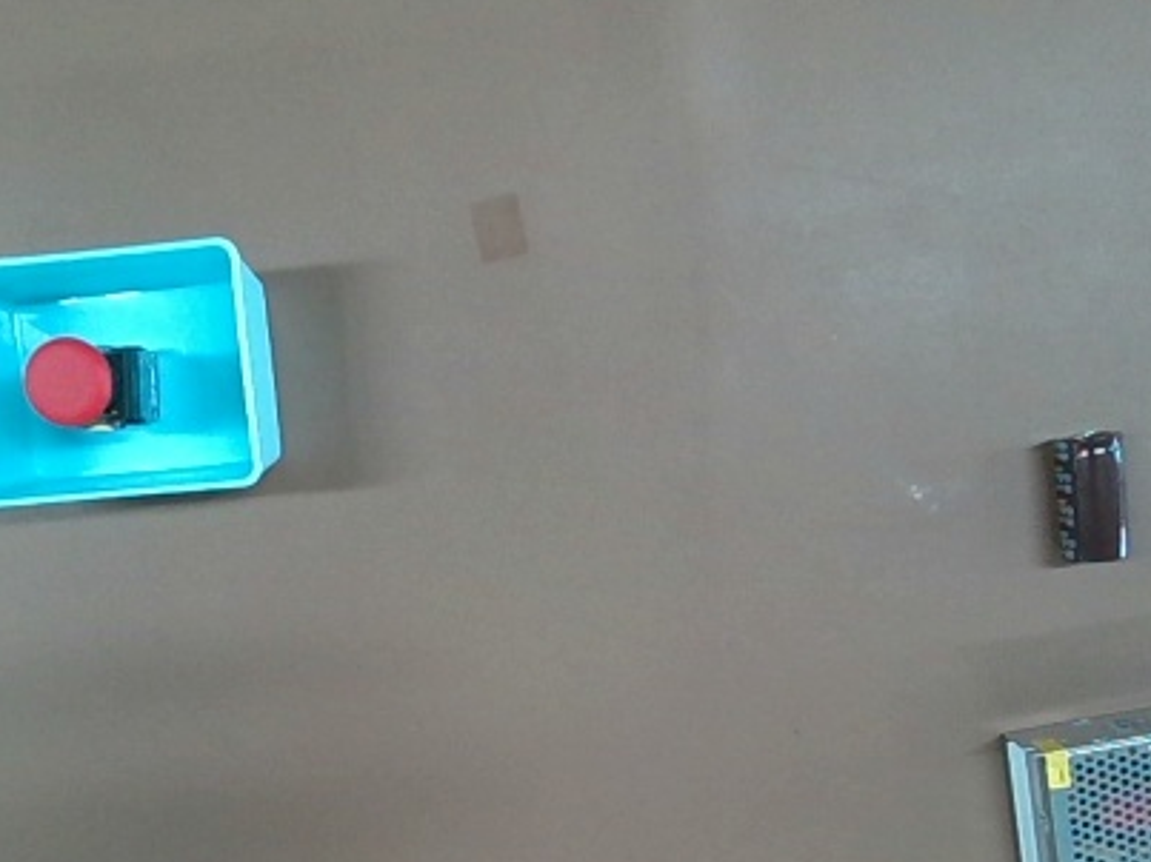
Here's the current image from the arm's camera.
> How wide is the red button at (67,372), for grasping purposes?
Something like 1.5 inches.
